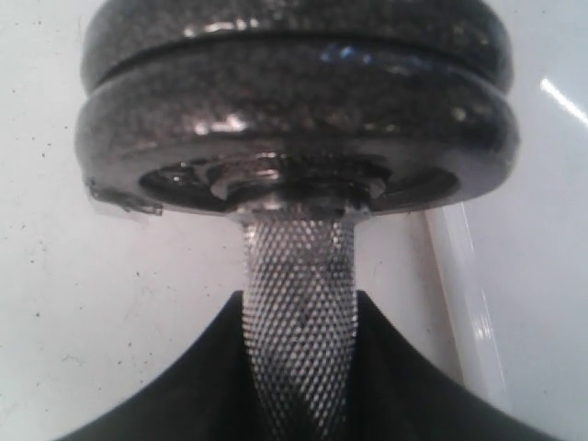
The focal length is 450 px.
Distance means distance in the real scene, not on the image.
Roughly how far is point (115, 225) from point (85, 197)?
0.015 m

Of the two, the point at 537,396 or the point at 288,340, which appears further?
the point at 537,396

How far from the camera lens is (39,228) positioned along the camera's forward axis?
158 millimetres

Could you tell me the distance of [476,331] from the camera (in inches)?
6.69

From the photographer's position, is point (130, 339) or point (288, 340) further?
point (130, 339)

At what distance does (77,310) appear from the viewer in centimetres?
15.2

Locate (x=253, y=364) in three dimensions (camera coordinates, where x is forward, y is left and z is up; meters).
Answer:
(0.084, 0.007, -0.030)

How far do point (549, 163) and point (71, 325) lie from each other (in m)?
0.197

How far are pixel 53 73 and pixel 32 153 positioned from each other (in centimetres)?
3.2

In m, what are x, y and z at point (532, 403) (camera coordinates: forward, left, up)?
(0.165, -0.087, -0.074)

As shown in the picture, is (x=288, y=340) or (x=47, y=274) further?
(x=47, y=274)

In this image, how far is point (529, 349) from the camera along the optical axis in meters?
0.171

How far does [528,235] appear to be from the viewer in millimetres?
185

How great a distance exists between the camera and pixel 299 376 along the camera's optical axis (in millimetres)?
81

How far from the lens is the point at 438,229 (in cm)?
17.9

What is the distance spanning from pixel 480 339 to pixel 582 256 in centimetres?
5.8

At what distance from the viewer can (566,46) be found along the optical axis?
21.6 centimetres

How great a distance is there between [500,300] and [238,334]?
0.422ft

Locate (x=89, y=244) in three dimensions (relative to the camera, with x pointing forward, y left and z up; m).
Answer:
(0.158, 0.070, -0.016)

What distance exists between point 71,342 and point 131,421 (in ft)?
0.339

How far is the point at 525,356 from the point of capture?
0.170m
